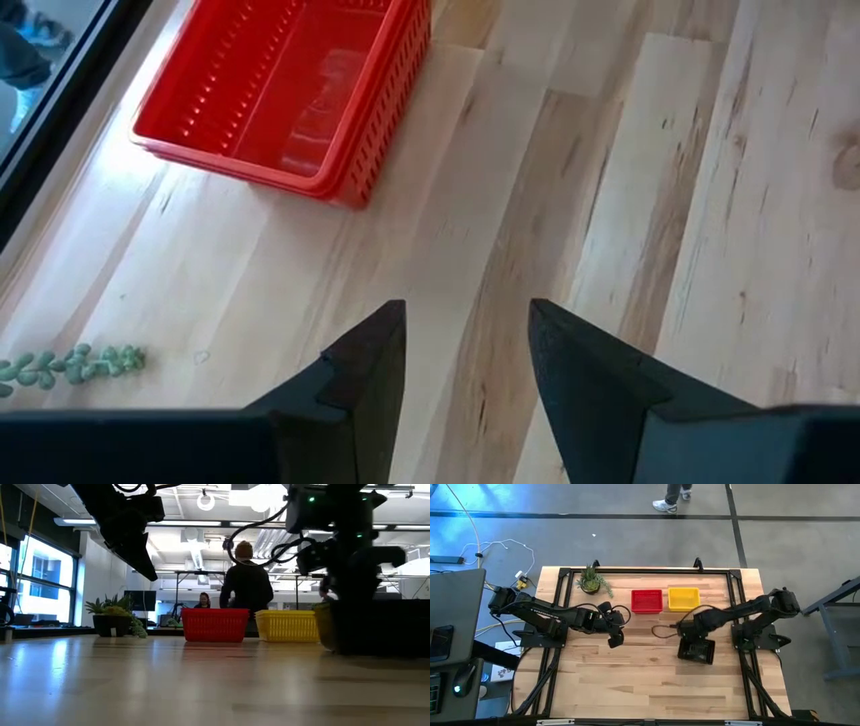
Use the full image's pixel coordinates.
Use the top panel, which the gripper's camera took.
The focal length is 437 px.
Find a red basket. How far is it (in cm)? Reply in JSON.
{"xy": [290, 93], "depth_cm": 27.3}
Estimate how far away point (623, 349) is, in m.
0.076
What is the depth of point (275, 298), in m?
0.250
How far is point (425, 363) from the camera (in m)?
0.223
